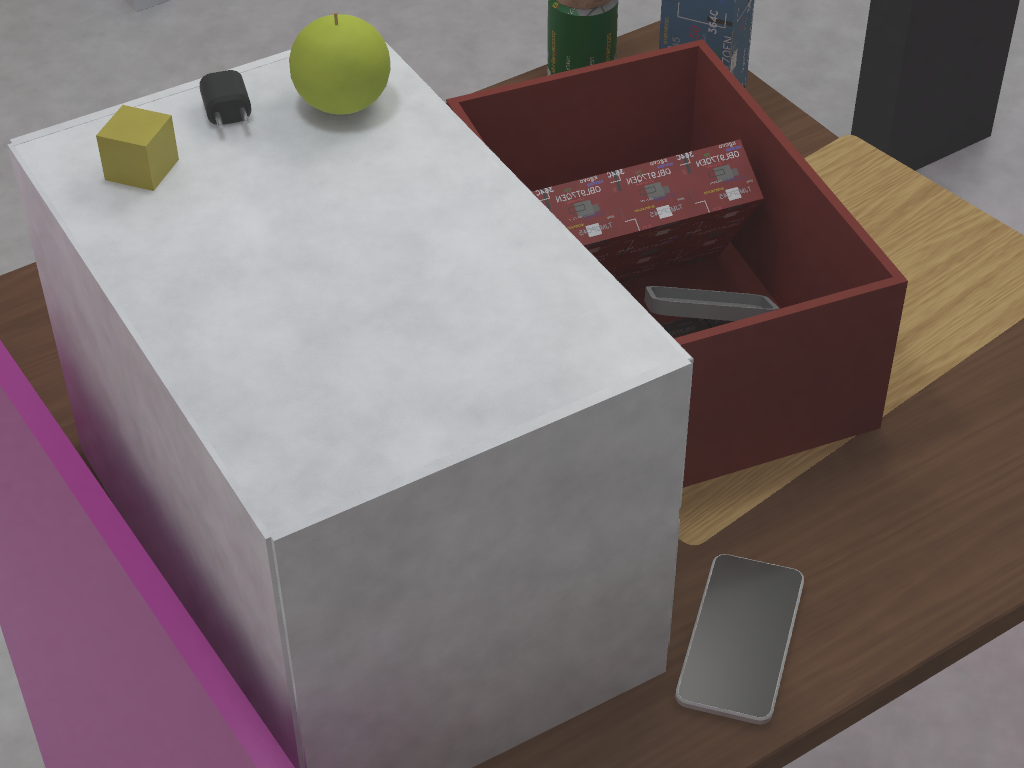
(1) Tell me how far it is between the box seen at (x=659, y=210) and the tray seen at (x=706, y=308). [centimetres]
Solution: 13 cm
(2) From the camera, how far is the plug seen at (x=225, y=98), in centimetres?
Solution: 137 cm
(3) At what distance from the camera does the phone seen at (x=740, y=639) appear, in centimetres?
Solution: 143 cm
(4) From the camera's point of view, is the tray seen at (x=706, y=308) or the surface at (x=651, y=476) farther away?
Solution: the tray seen at (x=706, y=308)
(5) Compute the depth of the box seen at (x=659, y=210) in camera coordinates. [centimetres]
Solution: 162 cm
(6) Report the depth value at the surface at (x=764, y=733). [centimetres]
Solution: 138 cm
